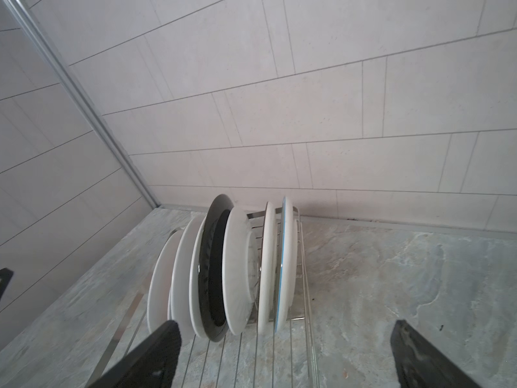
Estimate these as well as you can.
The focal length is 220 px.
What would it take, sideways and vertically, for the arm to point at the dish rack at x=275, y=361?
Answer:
Left: 4 mm and down: 289 mm.
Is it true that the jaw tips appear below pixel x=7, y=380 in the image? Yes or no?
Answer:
No.
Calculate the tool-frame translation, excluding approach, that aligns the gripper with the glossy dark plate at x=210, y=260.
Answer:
Left: 95 mm and down: 112 mm.
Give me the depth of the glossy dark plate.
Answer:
About 308 mm.
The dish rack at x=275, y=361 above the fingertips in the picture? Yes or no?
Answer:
No.
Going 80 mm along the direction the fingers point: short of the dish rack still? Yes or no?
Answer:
Yes.
